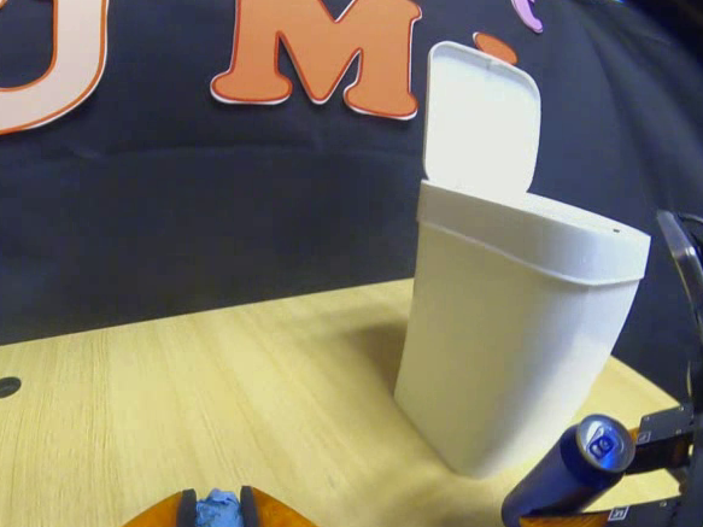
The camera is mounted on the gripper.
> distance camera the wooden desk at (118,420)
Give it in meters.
0.350 m
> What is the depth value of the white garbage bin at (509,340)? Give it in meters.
0.313 m
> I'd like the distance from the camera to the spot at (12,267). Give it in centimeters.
38.5 cm
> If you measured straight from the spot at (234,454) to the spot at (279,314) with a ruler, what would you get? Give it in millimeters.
335 mm
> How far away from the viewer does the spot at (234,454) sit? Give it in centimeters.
34.3 cm
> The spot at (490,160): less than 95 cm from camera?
yes
